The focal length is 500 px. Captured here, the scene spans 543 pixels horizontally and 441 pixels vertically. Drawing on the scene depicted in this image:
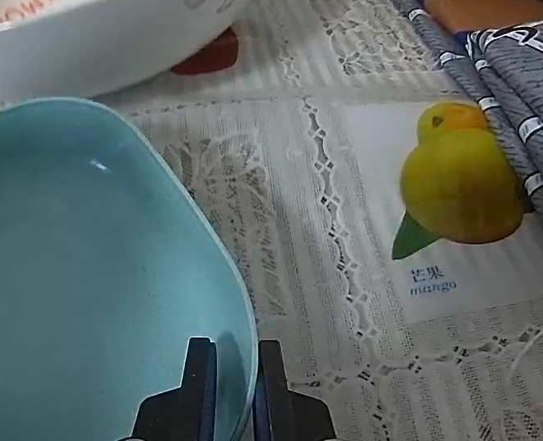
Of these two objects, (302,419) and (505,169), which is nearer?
(302,419)

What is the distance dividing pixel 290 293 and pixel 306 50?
13.2 centimetres

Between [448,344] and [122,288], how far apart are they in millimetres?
103

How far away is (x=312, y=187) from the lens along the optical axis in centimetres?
18.4

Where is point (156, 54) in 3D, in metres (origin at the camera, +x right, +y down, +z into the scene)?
(-0.045, -0.066, 0.187)

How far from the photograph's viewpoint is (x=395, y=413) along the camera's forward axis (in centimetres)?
13.6

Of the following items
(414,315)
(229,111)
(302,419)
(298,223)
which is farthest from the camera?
(229,111)

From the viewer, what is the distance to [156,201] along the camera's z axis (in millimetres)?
151

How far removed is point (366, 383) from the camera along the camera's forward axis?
0.465ft

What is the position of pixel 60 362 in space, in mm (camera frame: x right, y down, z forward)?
(-63, 43, 139)

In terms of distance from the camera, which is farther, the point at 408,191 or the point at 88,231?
the point at 408,191

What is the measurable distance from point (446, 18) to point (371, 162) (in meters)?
0.111

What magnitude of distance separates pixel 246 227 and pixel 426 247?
0.063m

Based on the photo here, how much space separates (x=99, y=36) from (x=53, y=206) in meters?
0.063

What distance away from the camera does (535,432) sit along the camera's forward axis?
0.128 metres

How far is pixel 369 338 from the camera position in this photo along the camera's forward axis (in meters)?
0.150

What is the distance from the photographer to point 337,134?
196mm

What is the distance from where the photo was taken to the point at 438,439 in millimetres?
130

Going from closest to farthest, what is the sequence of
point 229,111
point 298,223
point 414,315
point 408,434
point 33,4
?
point 408,434 → point 414,315 → point 298,223 → point 229,111 → point 33,4

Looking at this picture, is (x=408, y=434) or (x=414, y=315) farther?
(x=414, y=315)

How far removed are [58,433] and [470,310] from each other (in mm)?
133

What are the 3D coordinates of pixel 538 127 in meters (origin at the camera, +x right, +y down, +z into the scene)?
(0.097, -0.033, 0.161)

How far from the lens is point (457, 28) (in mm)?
231
